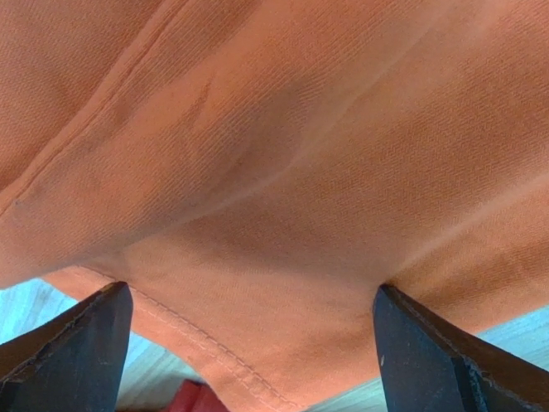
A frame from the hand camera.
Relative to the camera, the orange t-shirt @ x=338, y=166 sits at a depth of 11.7 centimetres.
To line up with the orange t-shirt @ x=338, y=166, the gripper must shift right.
